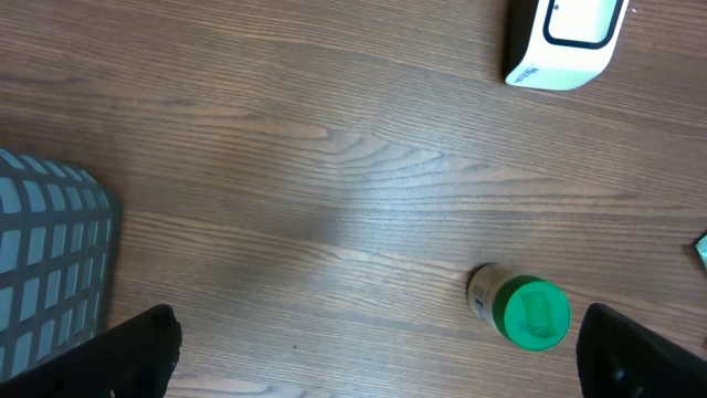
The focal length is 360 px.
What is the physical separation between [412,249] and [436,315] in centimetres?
8.1

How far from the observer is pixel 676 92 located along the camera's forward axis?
428 mm

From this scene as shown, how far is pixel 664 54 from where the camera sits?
1.397ft

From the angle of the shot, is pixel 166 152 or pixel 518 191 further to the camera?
pixel 518 191

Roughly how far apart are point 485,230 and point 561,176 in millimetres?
112

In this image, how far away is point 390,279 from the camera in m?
0.398

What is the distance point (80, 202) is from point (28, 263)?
0.067 meters

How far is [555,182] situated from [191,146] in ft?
1.338

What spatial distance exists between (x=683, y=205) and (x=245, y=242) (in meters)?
0.518

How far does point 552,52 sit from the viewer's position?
34.8cm

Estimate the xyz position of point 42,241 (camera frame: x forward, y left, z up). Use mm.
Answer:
(235, 207, -27)

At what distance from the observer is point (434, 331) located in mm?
404

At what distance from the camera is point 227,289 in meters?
0.381

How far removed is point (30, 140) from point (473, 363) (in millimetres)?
529

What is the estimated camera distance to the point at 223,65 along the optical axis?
379mm

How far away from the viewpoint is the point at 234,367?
38.3 centimetres

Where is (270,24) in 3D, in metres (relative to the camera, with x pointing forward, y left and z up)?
(0.383, 0.091, 0.187)

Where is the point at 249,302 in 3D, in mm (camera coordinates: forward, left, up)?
(384, 113, -110)

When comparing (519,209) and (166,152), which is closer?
(166,152)

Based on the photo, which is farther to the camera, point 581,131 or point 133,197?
point 581,131

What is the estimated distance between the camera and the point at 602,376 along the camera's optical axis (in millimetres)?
84
